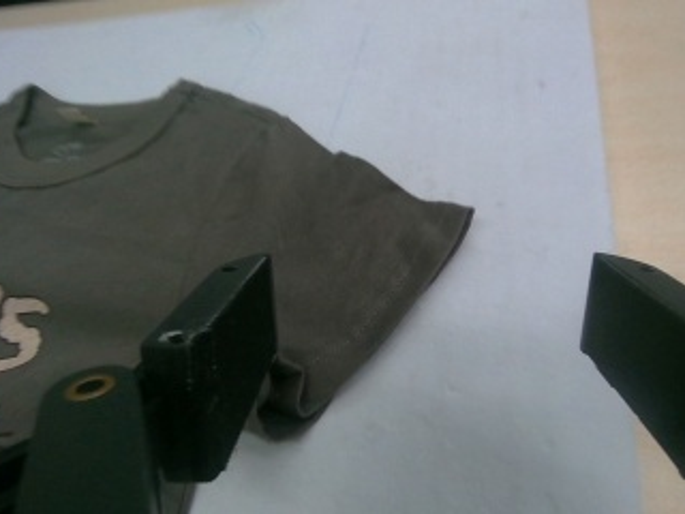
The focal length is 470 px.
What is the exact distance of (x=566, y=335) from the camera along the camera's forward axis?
14.4 centimetres

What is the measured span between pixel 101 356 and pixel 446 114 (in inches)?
7.12

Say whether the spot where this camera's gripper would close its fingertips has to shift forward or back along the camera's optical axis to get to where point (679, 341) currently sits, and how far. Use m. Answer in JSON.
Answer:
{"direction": "back", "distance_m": 0.043}

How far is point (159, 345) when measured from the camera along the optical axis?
69 millimetres

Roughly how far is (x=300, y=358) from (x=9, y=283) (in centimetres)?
15.4

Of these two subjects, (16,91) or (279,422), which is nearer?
(279,422)

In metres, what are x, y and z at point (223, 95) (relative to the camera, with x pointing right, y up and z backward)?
(-0.067, 0.093, -0.275)

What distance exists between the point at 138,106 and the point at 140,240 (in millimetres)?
114

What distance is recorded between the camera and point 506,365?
144 millimetres

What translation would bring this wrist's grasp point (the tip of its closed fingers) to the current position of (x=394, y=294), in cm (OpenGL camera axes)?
(0.0, -0.7, -5.9)

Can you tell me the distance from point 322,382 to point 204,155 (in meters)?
0.15

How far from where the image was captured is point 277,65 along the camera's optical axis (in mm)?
284

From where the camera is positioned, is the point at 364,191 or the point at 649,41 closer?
the point at 364,191

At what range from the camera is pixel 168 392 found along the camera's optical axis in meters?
0.07

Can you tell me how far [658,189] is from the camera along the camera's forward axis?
185 millimetres

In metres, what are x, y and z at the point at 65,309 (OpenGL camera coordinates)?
(-0.117, -0.022, -0.209)

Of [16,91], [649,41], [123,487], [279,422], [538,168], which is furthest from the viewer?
[16,91]

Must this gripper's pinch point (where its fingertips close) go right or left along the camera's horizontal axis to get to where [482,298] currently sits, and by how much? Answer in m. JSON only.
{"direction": "right", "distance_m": 0.030}

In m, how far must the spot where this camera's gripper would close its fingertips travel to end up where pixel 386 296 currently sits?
0.06

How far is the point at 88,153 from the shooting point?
0.912 ft

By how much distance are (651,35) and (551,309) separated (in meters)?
0.20

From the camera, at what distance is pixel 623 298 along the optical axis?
0.08 m

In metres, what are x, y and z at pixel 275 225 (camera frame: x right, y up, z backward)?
(-0.029, 0.014, -0.206)

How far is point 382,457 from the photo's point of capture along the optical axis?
0.14 metres

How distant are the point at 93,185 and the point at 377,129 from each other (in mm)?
154

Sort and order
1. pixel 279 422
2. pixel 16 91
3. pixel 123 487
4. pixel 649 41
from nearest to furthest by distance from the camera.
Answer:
pixel 123 487
pixel 279 422
pixel 649 41
pixel 16 91

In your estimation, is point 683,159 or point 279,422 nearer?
point 279,422
